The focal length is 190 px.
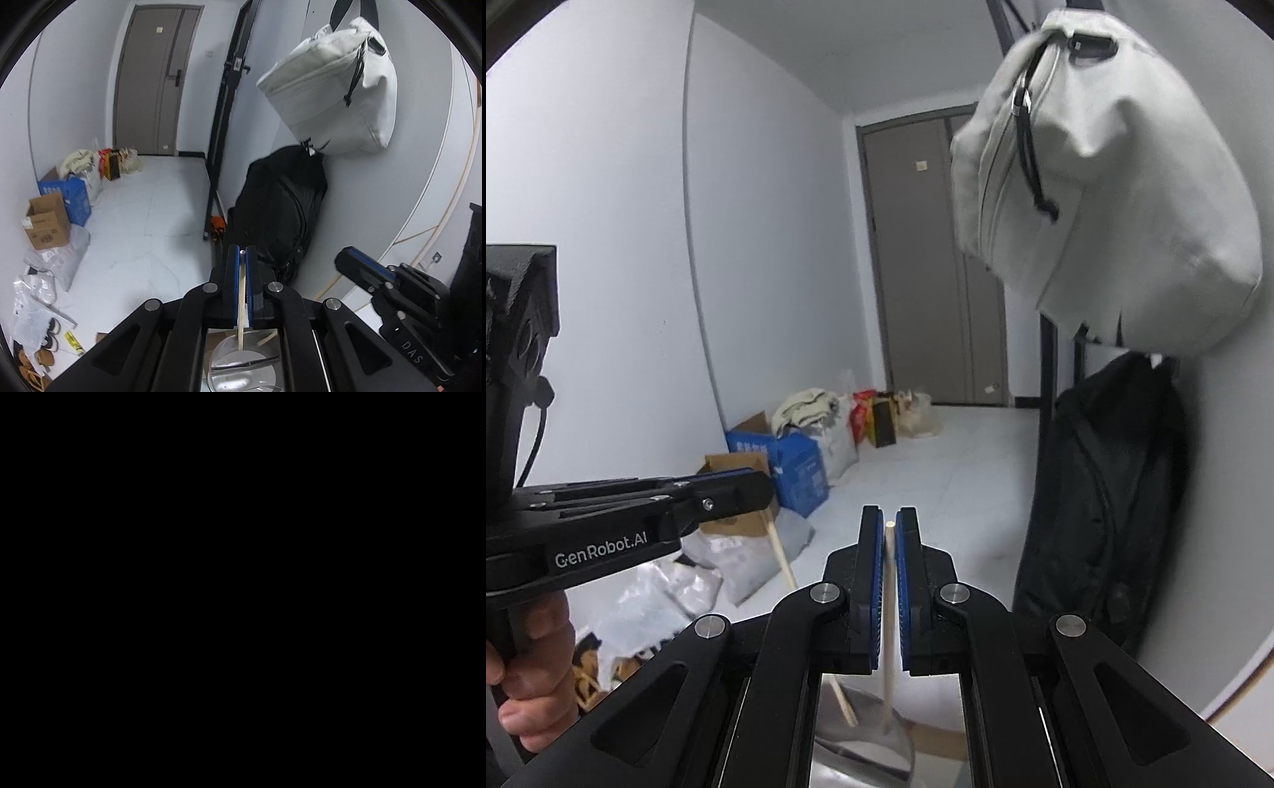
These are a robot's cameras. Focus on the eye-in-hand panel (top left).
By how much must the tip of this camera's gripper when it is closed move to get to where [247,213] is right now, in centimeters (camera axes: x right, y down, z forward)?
(1.9, -1.5, 34.0)

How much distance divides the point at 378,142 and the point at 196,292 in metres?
0.32

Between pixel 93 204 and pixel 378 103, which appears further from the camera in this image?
pixel 93 204

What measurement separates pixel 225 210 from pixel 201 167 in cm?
93.3

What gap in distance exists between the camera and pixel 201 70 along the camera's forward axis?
5.507 ft

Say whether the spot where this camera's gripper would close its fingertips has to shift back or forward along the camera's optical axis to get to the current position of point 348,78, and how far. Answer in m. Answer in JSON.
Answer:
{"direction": "forward", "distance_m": 0.025}

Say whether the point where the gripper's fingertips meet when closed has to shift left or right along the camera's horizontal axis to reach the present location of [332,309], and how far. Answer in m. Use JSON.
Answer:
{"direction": "right", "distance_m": 0.037}

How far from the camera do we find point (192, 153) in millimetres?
2252

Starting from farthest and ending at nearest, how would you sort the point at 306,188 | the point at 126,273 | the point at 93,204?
the point at 93,204 → the point at 126,273 → the point at 306,188

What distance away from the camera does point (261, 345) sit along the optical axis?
7.95 inches

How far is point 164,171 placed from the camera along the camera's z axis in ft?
5.90

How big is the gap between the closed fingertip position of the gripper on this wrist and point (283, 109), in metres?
0.23

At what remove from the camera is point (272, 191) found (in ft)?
1.26

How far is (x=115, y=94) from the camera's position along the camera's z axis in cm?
149.0

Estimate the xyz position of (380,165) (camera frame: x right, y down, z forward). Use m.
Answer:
(0.256, -0.073, 0.262)

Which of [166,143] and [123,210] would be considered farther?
[166,143]

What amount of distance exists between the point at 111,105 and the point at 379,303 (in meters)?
2.48

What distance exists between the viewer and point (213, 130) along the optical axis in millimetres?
1929

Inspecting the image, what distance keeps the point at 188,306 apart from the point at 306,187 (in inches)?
13.56

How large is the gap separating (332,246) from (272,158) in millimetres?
246

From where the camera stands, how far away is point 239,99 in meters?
1.05

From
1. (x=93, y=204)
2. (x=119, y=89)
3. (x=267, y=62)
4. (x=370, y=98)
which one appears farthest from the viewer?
(x=119, y=89)

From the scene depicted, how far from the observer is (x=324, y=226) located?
41.0cm

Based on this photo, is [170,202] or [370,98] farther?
[170,202]

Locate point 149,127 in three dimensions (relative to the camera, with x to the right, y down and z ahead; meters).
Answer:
(-1.104, -0.952, 1.906)

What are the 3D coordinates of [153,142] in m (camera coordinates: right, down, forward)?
(-1.085, -0.789, 2.039)

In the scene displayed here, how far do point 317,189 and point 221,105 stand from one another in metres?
1.72
